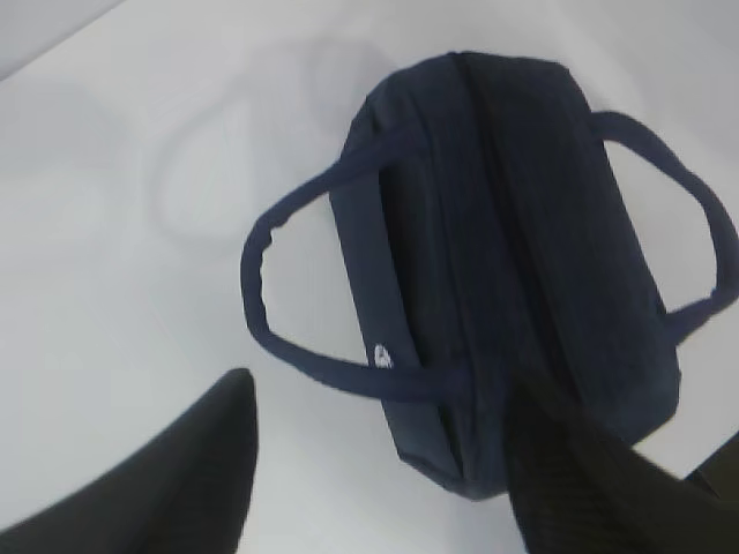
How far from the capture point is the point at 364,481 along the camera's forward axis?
42.5cm

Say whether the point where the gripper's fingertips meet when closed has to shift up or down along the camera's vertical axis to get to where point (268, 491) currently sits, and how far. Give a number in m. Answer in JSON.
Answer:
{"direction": "down", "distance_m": 0.141}

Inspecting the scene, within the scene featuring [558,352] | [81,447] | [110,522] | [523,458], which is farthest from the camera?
[81,447]

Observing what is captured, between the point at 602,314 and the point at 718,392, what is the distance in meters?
0.237

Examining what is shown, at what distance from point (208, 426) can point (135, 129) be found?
43.0 centimetres

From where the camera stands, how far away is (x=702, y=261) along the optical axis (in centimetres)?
44.5

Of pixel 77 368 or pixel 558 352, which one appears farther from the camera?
pixel 77 368

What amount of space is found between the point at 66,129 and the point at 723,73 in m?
0.537

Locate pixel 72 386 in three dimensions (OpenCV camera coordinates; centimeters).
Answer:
(-22.7, 9.8, 43.7)

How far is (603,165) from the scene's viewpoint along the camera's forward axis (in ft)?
0.973

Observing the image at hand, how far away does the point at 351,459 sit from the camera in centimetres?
42.7

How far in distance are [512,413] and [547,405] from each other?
0.047ft

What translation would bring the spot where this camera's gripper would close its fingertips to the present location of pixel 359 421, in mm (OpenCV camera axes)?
(-10, 92, 310)

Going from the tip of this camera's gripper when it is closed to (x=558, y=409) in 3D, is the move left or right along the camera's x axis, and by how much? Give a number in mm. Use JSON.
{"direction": "right", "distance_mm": 30}

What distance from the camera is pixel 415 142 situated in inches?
11.56

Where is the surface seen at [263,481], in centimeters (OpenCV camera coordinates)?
(-7.9, 16.7, 42.6)

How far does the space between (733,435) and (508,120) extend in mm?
320

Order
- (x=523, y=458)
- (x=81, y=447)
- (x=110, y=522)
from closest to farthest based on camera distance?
(x=110, y=522), (x=523, y=458), (x=81, y=447)

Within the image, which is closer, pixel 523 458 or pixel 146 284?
pixel 523 458

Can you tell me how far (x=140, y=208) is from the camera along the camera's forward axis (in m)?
0.457

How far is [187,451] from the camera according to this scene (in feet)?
0.279

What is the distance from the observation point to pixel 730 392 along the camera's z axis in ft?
1.418

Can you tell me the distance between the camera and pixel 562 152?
288 mm

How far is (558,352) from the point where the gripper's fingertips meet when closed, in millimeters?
169

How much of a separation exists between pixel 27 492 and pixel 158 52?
0.358m

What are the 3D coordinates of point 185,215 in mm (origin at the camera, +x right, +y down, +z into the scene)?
(-147, -34, 455)

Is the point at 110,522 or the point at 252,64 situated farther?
the point at 252,64
